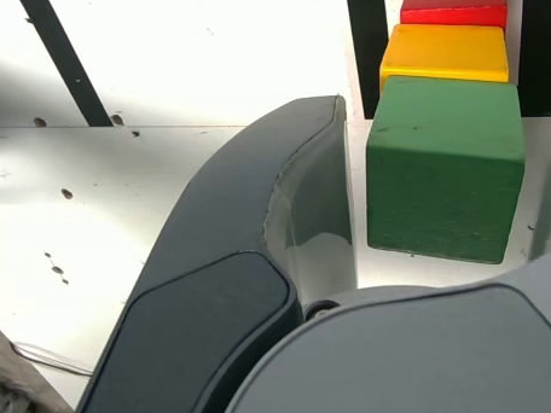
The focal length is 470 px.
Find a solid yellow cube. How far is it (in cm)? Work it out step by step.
Pixel: (445, 52)
Opposite edges: (384, 57), (506, 50)
Size in pixels = √((506 − 384)² + (57 − 50)²) = 122 px
Real size ≈ 4.0 cm
Distance = focal length × real size ÷ size in pixels = 470 × 4.0 ÷ 122 = 15.4 cm
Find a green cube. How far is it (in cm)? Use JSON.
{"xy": [445, 149], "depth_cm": 11.6}
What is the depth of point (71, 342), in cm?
52.1
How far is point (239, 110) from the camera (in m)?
0.278
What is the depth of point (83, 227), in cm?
38.5
